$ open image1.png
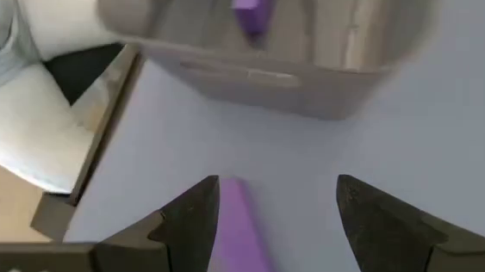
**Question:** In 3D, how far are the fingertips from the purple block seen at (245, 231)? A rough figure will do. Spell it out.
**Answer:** Fifty-two millimetres

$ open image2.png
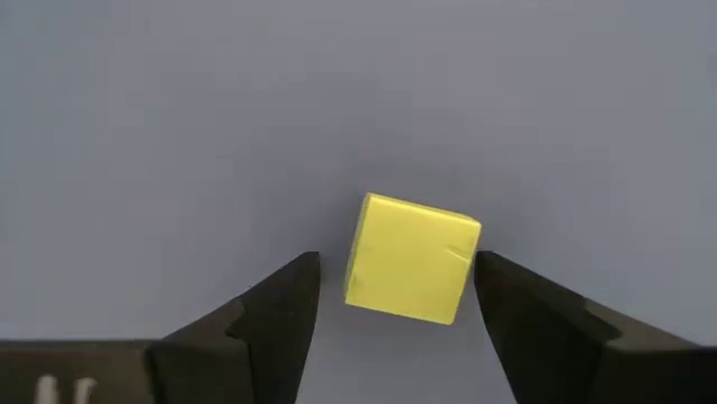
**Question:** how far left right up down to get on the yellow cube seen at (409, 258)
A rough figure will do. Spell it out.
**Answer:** One millimetre right, twelve millimetres up

